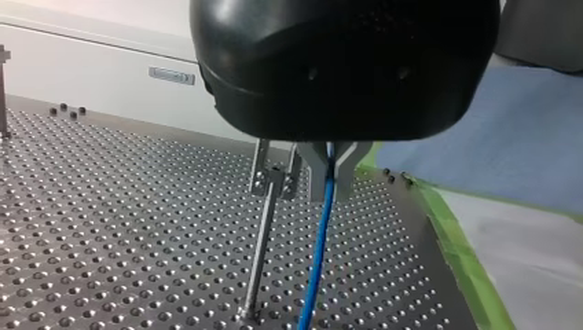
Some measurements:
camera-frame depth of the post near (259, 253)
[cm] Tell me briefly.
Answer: About 30.3 cm from the camera.
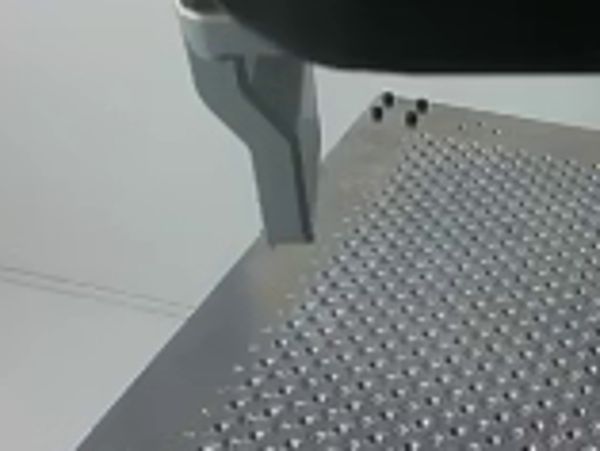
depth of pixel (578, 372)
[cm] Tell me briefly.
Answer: About 66.5 cm from the camera.
